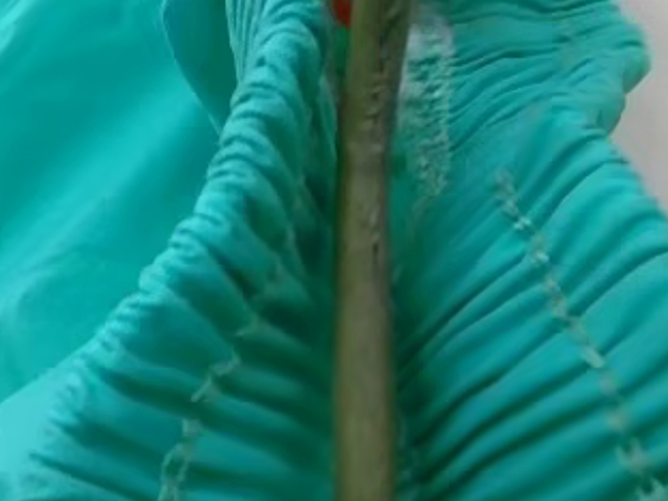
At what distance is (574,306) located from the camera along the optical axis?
8.9 centimetres

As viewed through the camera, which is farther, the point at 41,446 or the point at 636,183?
the point at 636,183

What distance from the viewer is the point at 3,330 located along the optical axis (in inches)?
6.43

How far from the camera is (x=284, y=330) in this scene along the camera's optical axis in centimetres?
8.2

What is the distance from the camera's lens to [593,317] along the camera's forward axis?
3.45 inches

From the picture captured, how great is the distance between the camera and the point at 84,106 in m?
0.192

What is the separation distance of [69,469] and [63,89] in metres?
0.140

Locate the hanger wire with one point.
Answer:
(368, 280)

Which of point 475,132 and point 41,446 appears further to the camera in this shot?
point 475,132

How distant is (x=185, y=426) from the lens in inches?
2.95

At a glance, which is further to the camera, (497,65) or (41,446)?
(497,65)

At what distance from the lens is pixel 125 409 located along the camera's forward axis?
72 millimetres

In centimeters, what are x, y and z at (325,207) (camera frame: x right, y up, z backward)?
(-0.1, 0.5, -9.3)

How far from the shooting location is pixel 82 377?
7.3cm

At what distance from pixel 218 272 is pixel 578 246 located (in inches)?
1.55

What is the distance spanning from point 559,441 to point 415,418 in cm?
1.4

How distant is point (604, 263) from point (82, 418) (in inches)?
2.16

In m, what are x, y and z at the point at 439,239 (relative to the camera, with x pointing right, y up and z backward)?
(0.012, 0.001, -0.101)
